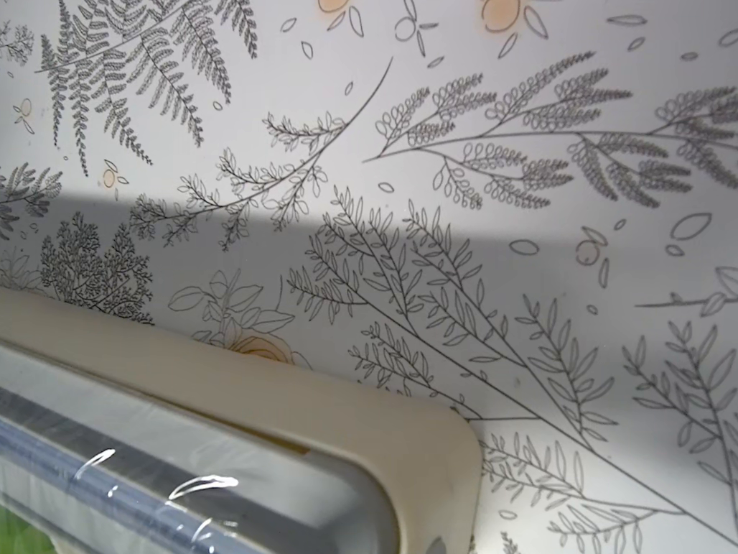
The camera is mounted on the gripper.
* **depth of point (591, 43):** 13 centimetres.
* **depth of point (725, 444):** 11 centimetres.
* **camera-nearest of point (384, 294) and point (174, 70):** Point (384, 294).
